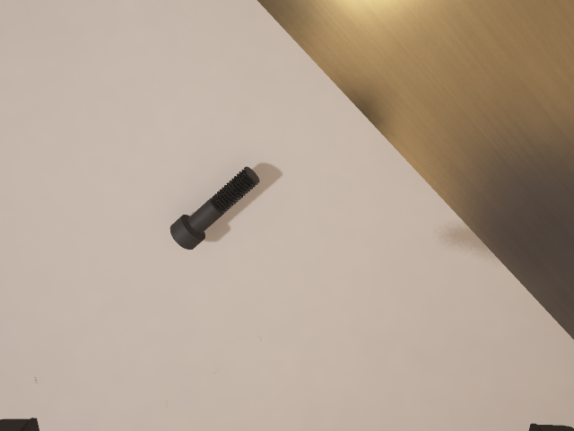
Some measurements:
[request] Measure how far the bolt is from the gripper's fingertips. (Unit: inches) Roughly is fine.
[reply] approx. 4 in
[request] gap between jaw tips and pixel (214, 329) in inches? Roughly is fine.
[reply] approx. 5 in
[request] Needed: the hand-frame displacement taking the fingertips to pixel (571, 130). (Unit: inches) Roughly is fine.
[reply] 4 in right, 1 in up, 4 in forward
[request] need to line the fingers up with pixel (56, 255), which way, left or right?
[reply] left
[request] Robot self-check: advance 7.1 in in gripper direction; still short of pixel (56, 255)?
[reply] no
